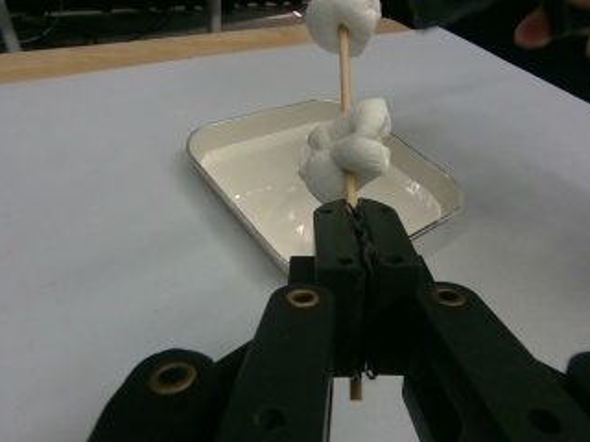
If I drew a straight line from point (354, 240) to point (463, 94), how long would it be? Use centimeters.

40.6

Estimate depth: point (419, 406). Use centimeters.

7.1

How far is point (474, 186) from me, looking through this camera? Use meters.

0.310

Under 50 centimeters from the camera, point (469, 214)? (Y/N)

Y

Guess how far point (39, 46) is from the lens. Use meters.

1.573

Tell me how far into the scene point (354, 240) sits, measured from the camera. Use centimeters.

9.0

